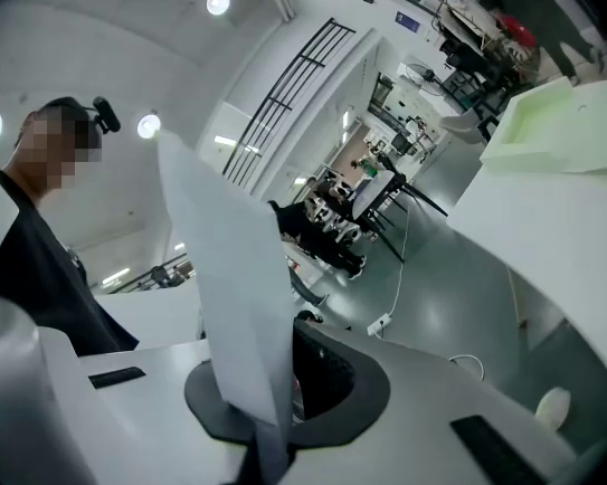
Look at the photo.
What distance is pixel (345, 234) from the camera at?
12.7ft

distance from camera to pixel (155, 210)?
13.9ft

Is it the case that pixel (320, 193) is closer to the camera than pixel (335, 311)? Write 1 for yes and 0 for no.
0

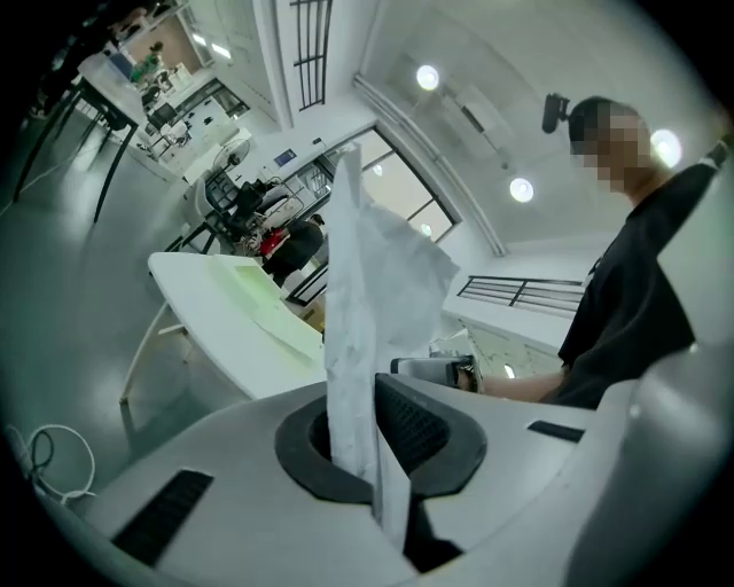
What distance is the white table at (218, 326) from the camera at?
1.1ft

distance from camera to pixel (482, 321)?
9.0ft

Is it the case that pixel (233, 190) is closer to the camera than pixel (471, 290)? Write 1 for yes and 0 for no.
1

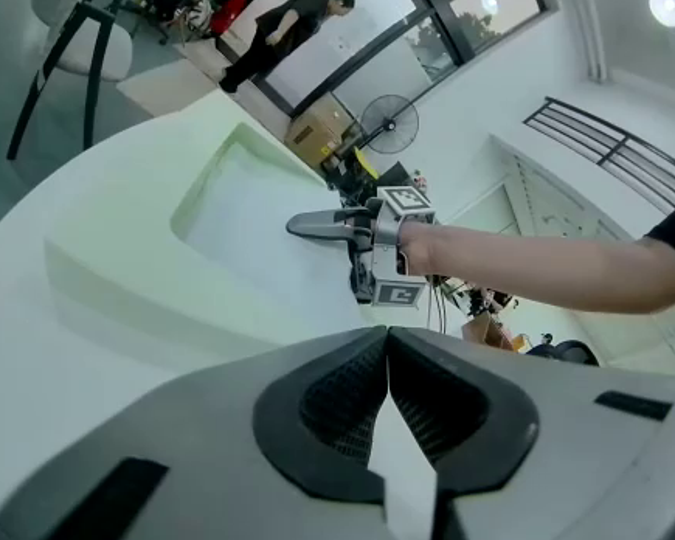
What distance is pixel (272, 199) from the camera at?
1.0ft

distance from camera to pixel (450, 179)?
11.1ft

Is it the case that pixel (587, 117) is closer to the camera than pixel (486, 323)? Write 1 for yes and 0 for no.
0

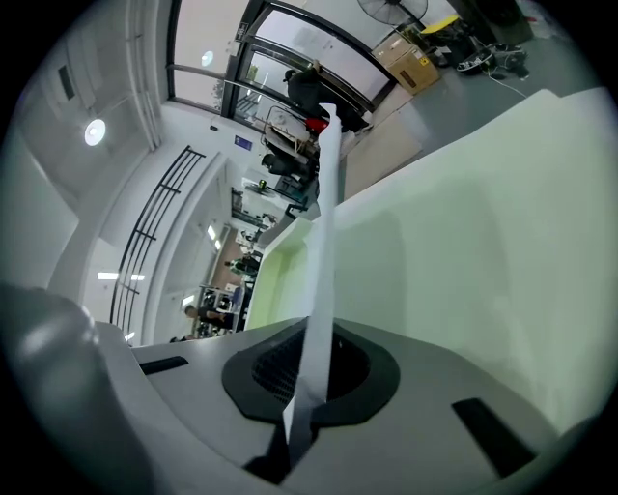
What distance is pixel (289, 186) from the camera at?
12.3ft

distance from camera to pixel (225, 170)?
12.0ft

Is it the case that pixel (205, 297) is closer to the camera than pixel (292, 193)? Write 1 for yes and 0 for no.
1

